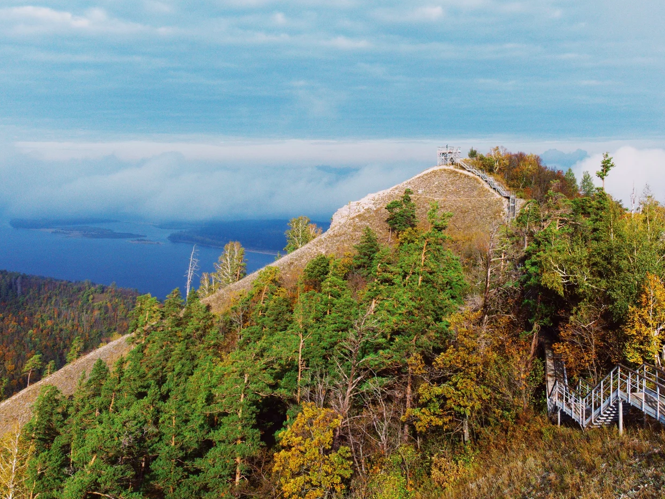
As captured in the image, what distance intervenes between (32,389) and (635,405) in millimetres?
65900

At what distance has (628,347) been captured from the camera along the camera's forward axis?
1903 cm

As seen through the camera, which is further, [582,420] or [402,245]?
[402,245]

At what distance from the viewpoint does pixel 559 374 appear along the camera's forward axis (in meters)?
24.5

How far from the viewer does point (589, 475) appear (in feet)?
48.8

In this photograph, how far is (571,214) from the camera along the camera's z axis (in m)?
35.9

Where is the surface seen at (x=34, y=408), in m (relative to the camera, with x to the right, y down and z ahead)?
(-27.89, 14.99, 48.69)

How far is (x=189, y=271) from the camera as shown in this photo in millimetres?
68749

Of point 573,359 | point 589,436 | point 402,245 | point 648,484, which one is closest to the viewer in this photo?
point 648,484

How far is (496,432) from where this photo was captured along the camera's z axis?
23.6 metres

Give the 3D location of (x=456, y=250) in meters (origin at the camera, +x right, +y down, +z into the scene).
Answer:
(12.84, 0.13, 50.80)

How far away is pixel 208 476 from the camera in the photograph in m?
29.3

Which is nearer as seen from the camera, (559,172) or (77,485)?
(77,485)

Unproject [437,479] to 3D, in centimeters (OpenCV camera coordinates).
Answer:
(465, 1012, 2145)

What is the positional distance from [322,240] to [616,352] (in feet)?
152

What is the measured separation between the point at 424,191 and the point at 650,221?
40.0 metres

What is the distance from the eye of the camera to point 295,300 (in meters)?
51.8

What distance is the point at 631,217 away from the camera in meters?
29.0

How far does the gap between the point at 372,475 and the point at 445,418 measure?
14.8 feet

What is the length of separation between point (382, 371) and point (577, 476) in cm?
1558

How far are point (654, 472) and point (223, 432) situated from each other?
2295 cm

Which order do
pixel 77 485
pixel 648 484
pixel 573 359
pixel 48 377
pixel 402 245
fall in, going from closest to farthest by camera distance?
pixel 648 484 < pixel 573 359 < pixel 77 485 < pixel 402 245 < pixel 48 377

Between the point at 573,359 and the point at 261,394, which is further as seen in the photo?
the point at 261,394
